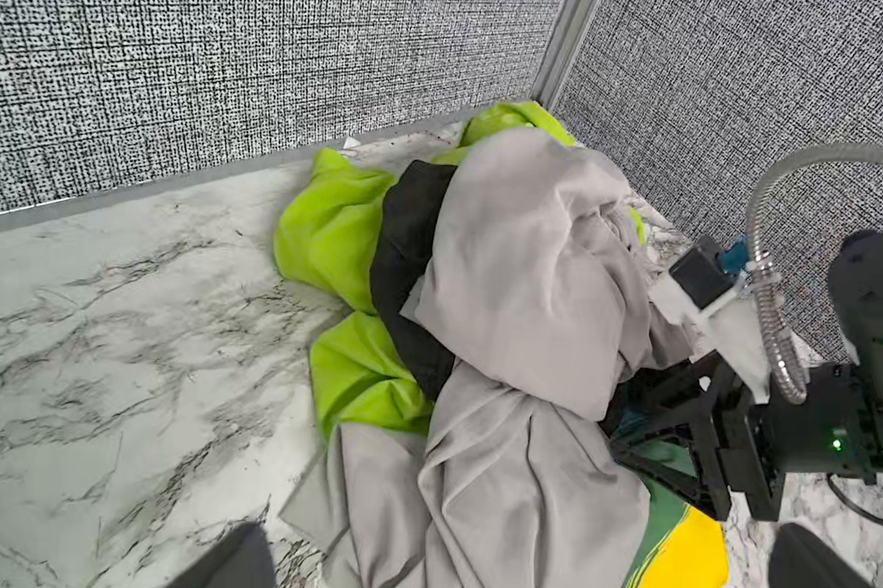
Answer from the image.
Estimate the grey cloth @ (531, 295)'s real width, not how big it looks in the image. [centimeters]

17.8 centimeters

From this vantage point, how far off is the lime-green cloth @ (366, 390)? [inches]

14.9 inches

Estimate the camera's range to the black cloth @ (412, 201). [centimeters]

40.5 centimeters

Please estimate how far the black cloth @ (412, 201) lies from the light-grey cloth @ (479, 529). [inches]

8.7 inches

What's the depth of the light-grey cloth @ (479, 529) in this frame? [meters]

0.335 meters

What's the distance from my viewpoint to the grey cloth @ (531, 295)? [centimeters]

33.4 centimeters

